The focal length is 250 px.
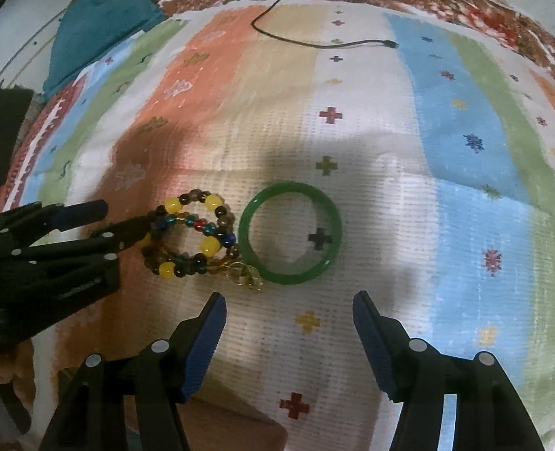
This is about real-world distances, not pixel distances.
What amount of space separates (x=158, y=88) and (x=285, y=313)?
0.31m

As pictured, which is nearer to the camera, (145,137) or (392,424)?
(392,424)

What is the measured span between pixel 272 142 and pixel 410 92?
15.8 cm

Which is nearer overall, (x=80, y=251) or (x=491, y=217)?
(x=80, y=251)

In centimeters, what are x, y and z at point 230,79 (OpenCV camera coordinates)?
(-5.6, -16.9, 24.8)

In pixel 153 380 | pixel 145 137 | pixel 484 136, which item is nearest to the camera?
pixel 153 380

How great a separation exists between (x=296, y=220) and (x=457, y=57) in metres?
0.36

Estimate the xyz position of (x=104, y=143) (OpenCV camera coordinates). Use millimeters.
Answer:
(-215, -104, 241)

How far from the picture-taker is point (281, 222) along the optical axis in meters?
0.18

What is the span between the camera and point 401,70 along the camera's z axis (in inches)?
8.72

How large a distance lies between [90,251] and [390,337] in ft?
0.48

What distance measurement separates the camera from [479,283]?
0.13m

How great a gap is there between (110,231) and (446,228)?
0.745ft

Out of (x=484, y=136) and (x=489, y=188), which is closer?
(x=489, y=188)

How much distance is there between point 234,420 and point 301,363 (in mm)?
63

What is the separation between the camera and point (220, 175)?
199 millimetres

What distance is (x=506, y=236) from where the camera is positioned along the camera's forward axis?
0.451ft

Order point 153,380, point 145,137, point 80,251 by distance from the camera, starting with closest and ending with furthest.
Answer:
point 153,380
point 80,251
point 145,137

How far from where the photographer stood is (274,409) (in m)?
0.13

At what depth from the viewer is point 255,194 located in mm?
187

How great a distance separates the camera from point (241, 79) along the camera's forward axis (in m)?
0.24

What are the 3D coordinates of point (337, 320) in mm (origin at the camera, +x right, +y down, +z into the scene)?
(37, 59, 144)

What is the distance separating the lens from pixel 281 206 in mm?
180
